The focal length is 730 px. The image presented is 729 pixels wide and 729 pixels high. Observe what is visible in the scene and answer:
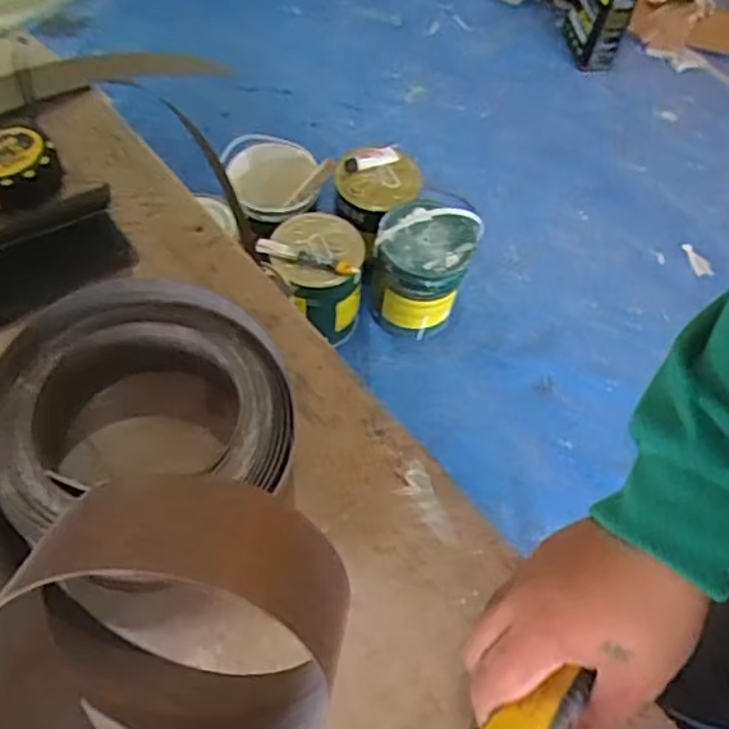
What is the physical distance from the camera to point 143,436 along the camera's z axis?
1.530 feet

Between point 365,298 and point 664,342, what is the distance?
1.911ft

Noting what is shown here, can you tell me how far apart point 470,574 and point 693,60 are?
1799 millimetres

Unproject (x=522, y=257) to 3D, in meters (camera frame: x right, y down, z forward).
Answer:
(0.325, -0.220, 1.510)

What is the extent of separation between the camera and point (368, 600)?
0.423 meters

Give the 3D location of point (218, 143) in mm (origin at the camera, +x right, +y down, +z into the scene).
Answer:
(-348, -525, 1738)

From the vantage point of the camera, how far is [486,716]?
0.368 metres

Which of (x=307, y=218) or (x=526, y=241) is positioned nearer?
(x=307, y=218)

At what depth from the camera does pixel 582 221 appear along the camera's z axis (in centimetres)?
157.3

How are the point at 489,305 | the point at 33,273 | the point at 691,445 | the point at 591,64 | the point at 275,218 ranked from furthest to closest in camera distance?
the point at 591,64 > the point at 489,305 > the point at 275,218 > the point at 33,273 > the point at 691,445

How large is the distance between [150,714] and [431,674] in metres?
0.150

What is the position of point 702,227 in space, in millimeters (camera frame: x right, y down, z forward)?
(714, -290, 1551)

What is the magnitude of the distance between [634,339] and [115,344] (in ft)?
3.895

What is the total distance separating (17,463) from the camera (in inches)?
15.67

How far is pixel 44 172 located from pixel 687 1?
186.3cm

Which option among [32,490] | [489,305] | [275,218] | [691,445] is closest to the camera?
[691,445]

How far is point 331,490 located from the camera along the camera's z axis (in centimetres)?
45.9

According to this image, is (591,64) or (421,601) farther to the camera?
(591,64)

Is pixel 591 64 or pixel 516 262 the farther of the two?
pixel 591 64

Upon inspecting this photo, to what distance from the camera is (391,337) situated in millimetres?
1389

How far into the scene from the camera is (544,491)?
4.135 ft

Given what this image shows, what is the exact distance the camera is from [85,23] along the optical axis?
2022 mm

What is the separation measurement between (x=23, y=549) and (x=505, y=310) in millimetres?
1184
